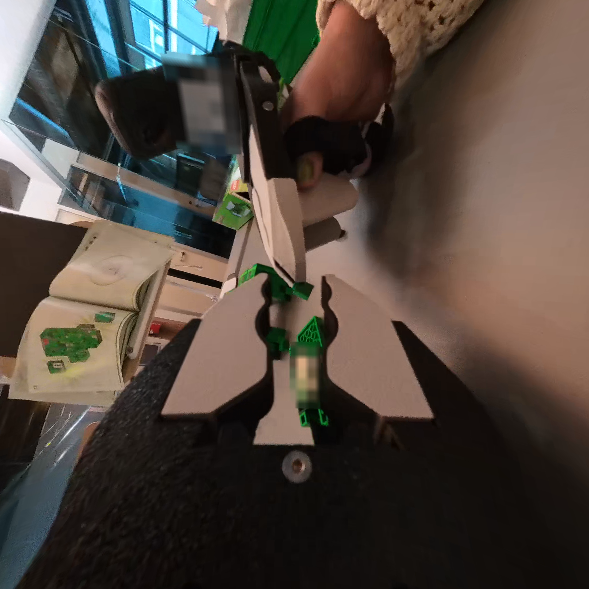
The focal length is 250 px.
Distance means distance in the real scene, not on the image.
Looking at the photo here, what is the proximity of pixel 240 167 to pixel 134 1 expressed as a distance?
571.2cm

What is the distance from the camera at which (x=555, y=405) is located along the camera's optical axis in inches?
3.20

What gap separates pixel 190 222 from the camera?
4053 mm

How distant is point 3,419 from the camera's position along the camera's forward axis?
3049 millimetres

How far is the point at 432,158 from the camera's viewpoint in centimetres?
15.4

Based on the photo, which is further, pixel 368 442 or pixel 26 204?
pixel 26 204

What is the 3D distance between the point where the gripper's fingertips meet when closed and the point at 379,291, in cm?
6.0

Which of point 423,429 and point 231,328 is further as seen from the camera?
point 231,328

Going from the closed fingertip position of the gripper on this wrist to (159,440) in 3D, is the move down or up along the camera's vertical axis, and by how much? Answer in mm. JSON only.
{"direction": "down", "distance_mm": 43}

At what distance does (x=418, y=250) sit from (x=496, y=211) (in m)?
0.040

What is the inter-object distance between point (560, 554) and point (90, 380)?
0.589 m

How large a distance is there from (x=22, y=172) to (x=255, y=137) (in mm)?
4238

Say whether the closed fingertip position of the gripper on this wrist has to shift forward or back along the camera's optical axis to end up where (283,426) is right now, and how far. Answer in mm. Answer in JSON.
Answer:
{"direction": "forward", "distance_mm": 84}

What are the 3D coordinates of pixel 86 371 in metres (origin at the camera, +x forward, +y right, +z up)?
(0.446, -0.375, -0.140)

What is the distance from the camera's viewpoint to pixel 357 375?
0.239 ft

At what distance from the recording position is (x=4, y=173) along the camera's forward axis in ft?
8.485

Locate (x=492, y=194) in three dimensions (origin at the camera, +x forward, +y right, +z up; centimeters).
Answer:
(11.7, 9.3, 4.7)

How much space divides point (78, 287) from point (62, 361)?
0.463 feet

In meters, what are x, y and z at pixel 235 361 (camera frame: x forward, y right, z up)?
(0.077, -0.018, -0.021)

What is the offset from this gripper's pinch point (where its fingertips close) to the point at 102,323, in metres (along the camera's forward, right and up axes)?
(0.311, -0.354, -0.062)

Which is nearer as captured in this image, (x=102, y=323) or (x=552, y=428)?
(x=552, y=428)

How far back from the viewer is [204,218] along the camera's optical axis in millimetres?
4112

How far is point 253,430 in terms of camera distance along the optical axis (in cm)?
26.5

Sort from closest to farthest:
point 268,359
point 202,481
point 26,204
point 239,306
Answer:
point 202,481
point 268,359
point 239,306
point 26,204

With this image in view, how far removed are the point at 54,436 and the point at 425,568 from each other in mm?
4875

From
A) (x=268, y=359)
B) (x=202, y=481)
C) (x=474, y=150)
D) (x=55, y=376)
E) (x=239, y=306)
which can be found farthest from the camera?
(x=55, y=376)

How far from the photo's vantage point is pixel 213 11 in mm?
449
